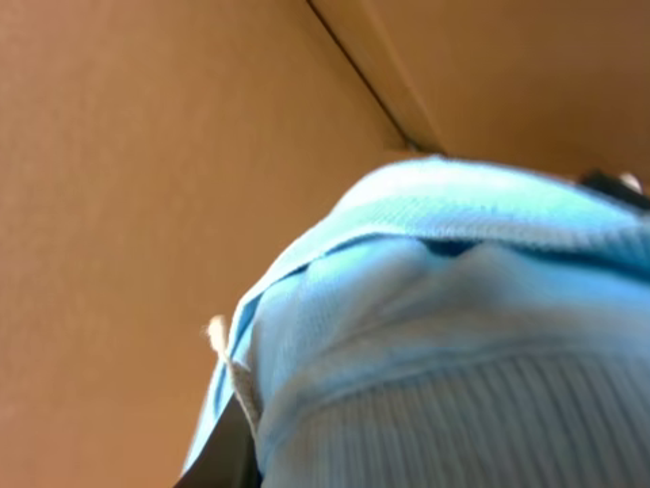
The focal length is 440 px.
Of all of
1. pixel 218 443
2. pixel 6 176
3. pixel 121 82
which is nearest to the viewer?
pixel 218 443

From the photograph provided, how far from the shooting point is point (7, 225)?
28.2 cm

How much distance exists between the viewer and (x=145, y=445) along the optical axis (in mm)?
394

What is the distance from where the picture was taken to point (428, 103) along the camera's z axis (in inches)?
18.83

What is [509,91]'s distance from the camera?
402mm

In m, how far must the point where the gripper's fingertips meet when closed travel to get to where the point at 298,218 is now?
0.423

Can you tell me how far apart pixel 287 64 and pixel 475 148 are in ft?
0.789

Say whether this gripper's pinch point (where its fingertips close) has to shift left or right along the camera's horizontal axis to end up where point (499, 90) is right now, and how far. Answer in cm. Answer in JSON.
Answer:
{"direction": "right", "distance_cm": 16.3}

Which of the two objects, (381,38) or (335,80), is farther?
(335,80)

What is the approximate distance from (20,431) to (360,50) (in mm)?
457

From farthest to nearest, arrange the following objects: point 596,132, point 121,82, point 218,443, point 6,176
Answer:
point 596,132, point 121,82, point 6,176, point 218,443

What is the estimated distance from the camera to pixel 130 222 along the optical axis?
0.349 m

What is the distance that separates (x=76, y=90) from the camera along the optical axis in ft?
0.988

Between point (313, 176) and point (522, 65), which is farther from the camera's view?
point (313, 176)

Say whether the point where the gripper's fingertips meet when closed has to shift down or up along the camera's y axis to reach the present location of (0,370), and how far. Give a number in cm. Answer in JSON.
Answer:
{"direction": "down", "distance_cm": 5.5}

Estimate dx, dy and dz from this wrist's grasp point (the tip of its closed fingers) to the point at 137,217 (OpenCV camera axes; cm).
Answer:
(-14.8, -5.6, 25.8)

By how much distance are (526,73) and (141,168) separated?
32.5 centimetres

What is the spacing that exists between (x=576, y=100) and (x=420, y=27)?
0.472 ft

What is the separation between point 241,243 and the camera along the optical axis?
447 mm

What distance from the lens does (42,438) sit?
1.052ft

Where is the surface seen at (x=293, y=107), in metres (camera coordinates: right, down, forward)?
(-0.034, -0.143, 0.462)

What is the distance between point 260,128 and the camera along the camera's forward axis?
43.6cm

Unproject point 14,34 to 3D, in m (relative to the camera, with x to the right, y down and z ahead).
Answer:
(-0.201, -0.135, 0.270)

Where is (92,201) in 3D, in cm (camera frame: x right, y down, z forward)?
(-17.6, -3.2, 32.3)

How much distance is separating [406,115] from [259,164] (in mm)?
205

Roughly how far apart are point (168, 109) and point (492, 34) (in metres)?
0.263

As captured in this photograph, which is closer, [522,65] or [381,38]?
[522,65]
